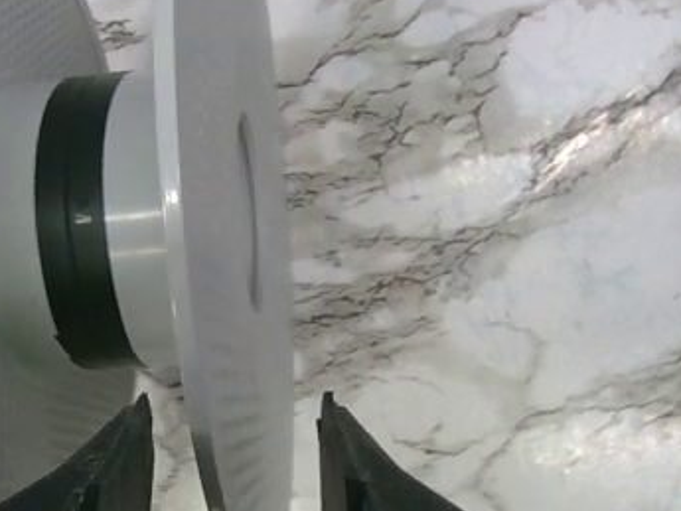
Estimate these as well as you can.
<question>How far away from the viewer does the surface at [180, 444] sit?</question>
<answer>12.5 inches</answer>
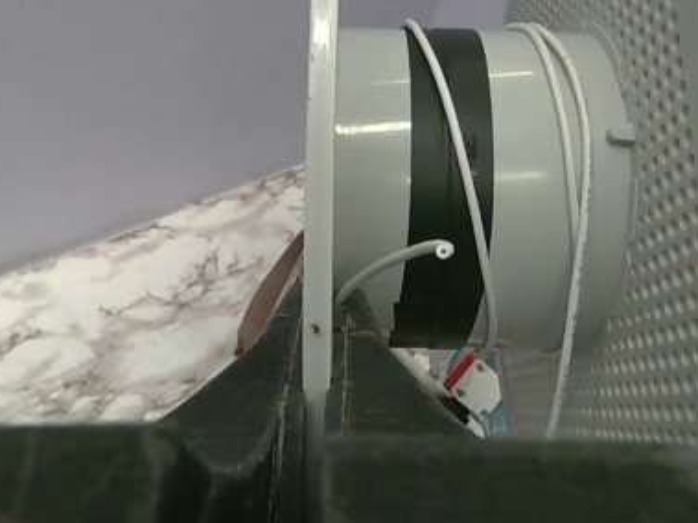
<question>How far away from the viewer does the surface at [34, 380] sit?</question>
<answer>27.7 inches</answer>
